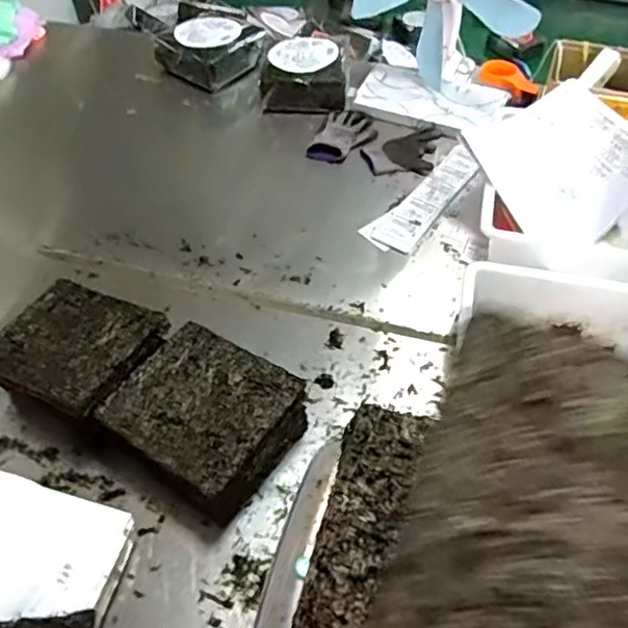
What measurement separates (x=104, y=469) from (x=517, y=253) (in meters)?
0.695

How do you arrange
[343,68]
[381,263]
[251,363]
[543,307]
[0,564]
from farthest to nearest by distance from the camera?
[343,68] → [381,263] → [543,307] → [251,363] → [0,564]

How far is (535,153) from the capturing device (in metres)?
1.139

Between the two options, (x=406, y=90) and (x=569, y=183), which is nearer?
(x=569, y=183)

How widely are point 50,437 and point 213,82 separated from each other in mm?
929

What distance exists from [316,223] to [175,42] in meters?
0.641

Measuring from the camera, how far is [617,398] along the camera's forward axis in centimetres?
34.8

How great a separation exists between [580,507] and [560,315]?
649mm

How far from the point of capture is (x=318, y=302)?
1.021 m

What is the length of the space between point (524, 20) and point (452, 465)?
113.7 cm

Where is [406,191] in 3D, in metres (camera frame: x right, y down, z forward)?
(0.175, -0.232, 1.204)

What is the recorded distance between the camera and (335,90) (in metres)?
1.362

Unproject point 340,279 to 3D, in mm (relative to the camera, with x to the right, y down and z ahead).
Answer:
(44, -58, 1055)

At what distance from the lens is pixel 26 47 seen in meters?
1.628

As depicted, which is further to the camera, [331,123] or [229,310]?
[331,123]

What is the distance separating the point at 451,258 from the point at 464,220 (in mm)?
100

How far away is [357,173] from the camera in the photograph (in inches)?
48.47

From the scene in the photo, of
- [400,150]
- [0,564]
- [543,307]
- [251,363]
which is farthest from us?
[400,150]

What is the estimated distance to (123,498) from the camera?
804 mm

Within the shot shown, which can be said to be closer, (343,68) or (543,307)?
(543,307)

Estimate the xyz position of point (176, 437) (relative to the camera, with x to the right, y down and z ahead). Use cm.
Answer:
(-16.6, 14.8, 76.1)

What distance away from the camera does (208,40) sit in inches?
55.53

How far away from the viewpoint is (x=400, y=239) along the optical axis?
1099 millimetres
